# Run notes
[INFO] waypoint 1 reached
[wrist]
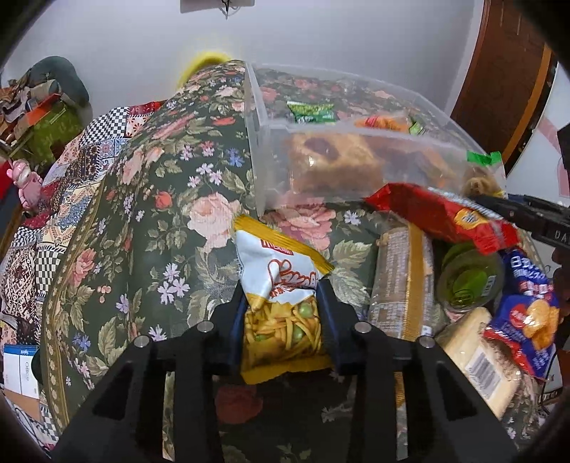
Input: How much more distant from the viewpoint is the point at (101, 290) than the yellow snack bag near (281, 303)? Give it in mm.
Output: 46 mm.
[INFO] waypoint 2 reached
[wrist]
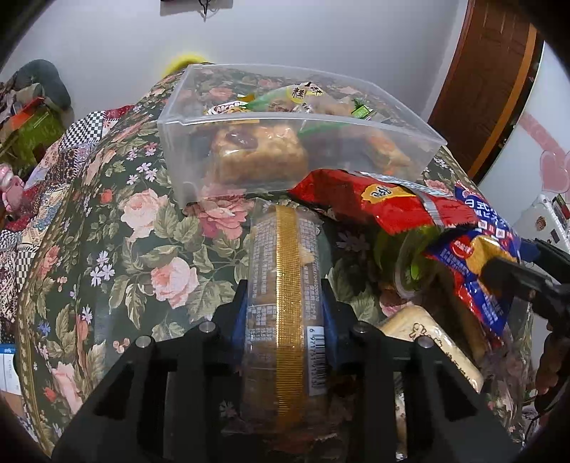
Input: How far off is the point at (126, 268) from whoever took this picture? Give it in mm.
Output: 122 mm.
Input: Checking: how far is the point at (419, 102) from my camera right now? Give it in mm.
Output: 1555 mm.
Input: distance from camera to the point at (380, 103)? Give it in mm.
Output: 243 mm.
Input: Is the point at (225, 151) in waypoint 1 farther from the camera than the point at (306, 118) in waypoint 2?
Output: Yes.
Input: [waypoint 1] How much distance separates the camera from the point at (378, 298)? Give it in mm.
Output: 104 mm.
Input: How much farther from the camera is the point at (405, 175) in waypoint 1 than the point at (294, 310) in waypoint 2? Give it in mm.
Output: 68 mm.
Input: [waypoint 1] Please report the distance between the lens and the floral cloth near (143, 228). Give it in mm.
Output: 148 mm.
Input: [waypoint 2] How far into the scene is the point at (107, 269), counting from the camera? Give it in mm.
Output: 117 mm.
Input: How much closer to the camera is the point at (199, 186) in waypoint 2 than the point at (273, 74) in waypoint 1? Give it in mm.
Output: 49 mm.
